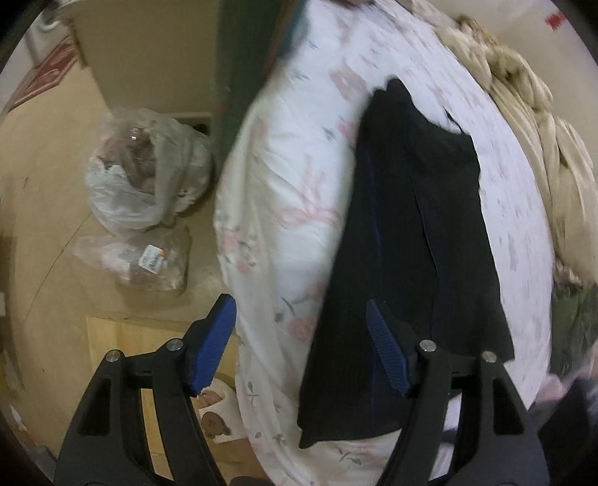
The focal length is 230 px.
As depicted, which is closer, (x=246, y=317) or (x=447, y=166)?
(x=246, y=317)

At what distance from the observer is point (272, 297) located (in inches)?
6.21

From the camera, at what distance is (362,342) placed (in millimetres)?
146

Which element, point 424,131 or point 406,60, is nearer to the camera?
point 424,131

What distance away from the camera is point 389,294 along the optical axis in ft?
0.568

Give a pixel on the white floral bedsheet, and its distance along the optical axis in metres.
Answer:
(284, 208), 0.159 metres

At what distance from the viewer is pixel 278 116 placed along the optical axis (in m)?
0.172

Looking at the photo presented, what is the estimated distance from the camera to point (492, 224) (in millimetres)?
290

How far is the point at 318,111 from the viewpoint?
190mm

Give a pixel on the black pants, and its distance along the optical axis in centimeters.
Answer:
(418,239), 20.1 centimeters

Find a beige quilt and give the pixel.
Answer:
(537, 122)

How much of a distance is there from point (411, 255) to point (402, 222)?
1.25 inches

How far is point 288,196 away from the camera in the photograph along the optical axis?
16.1 cm

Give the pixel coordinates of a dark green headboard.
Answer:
[238, 55]

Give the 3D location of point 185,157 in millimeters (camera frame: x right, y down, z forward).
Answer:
(-272, -196, 469)

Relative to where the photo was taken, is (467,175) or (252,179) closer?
(252,179)

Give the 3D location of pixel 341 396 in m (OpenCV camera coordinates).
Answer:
(0.028, 0.107, 0.131)

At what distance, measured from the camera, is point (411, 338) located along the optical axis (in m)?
0.078

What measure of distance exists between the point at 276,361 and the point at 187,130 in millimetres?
554

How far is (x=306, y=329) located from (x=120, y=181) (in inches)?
20.46

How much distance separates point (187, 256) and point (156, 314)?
0.597 ft
